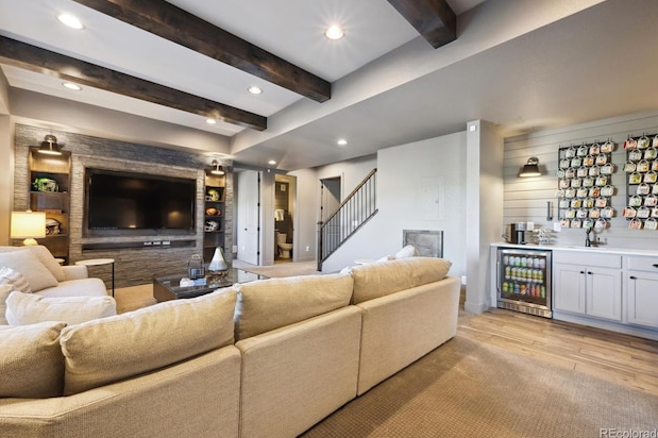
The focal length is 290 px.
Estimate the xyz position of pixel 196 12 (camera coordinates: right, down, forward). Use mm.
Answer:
(-1064, -1656, 2281)

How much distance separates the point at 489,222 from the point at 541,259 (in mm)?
725

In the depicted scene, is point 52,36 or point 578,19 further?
point 52,36

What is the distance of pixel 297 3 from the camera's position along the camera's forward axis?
2.14 meters

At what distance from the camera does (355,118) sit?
3.69 m

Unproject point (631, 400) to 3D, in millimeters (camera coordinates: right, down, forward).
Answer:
(1997, 1194, 1916)

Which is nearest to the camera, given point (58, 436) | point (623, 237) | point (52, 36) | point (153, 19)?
point (58, 436)

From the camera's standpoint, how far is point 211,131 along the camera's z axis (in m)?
5.41

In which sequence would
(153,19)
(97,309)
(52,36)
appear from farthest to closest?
(52,36), (153,19), (97,309)

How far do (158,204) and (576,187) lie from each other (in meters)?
6.41

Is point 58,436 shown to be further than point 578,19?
No

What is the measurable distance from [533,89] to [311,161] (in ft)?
14.1

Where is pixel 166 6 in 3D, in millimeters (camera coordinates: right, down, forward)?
(-1246, -1625, 2182)

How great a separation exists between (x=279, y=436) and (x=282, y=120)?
3.89 metres

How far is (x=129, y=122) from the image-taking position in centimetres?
454

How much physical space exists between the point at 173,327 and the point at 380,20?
2.57 m

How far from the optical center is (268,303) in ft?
4.80

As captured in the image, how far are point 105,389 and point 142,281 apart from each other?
487cm

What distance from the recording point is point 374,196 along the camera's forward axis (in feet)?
20.6

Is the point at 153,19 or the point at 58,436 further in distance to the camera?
the point at 153,19

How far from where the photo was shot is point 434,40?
2.30 meters

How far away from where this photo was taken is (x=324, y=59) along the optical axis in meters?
2.91

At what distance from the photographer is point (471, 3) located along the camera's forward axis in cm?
216
